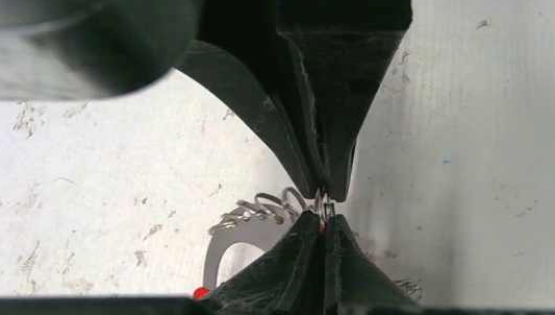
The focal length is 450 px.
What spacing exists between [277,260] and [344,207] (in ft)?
0.410

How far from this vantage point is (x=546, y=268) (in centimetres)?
17.2

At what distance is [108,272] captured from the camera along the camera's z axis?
0.879 feet

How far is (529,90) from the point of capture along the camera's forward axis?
0.658ft

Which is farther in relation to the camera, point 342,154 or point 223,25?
point 342,154

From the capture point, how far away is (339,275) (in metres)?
0.089

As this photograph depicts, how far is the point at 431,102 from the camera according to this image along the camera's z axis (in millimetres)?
220

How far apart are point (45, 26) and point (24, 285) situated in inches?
11.92

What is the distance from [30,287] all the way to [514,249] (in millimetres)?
274

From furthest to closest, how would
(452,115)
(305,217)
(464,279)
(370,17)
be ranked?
(452,115) → (464,279) → (305,217) → (370,17)

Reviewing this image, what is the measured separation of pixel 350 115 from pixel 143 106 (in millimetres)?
207

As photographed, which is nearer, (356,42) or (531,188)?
(356,42)

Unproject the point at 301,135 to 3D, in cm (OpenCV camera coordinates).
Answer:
(0.8, -0.7, 14.4)

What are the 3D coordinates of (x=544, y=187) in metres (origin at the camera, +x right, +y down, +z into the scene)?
(0.117, 0.013, 0.183)

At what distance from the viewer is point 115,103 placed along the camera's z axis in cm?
31.7

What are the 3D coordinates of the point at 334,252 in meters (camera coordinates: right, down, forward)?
(0.013, 0.022, 0.103)

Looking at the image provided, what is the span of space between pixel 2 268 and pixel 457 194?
0.921ft

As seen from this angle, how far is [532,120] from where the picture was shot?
195 millimetres

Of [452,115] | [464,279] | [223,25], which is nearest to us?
[223,25]

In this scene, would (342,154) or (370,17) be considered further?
(342,154)

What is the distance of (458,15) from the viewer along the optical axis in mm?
231

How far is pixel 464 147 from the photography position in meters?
0.205

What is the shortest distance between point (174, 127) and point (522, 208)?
201 mm
